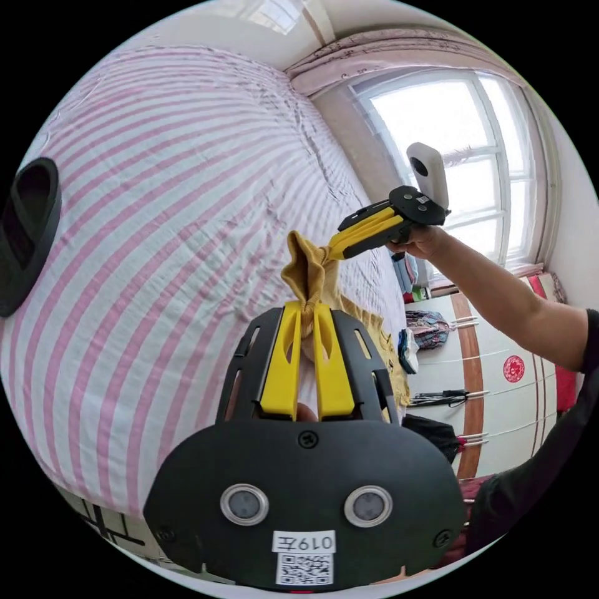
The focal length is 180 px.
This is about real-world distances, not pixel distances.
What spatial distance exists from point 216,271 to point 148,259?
0.099 meters

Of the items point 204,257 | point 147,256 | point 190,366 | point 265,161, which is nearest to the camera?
point 147,256

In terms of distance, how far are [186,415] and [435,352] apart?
2.617m

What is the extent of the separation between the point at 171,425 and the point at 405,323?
78.68 inches

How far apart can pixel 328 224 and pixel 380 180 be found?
150.3 cm

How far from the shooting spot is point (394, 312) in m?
1.282

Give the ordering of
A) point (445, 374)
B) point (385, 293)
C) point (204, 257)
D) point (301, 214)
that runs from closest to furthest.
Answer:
point (204, 257) → point (301, 214) → point (385, 293) → point (445, 374)

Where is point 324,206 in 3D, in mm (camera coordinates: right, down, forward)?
(83, -352, 589)

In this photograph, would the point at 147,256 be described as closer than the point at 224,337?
Yes

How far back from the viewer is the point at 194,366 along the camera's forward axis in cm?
18.8

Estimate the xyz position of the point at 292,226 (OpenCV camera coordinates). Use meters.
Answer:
(-0.022, -0.184, 0.400)

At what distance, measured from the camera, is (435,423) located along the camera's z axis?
51.67 inches

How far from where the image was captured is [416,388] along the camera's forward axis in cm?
179.0

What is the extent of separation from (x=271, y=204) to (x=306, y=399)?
1.417 ft

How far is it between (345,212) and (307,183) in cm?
33.5

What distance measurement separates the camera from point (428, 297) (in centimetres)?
236.9

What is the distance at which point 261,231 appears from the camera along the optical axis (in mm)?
318

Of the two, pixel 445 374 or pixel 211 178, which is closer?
pixel 211 178

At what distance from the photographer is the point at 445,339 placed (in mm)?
1780

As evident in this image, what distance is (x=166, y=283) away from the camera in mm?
173

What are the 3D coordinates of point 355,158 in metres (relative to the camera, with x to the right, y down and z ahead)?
(0.532, -1.407, 1.323)

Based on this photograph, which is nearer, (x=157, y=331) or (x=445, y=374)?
(x=157, y=331)

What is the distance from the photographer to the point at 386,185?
1.481 meters
